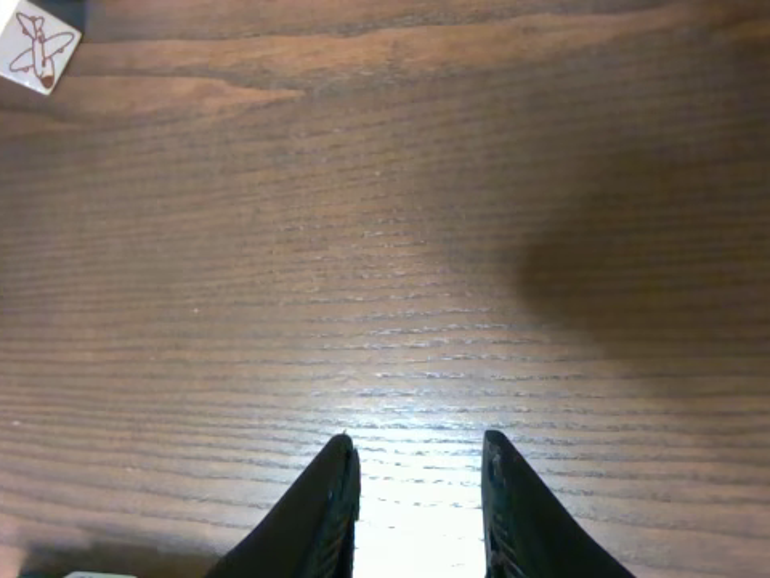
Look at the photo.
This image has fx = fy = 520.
Tell me if the airplane drawing is further right than the fingers.
(a) Yes
(b) No
b
How much further along its pointing direction must the tool tip go to reach the level of the airplane drawing?
(a) 15.3 cm
(b) 26.8 cm
(c) 46.9 cm
a
From the gripper's perspective, how far above or below its aim is the airplane drawing?
(a) 7.1 cm up
(b) 7.1 cm down
a
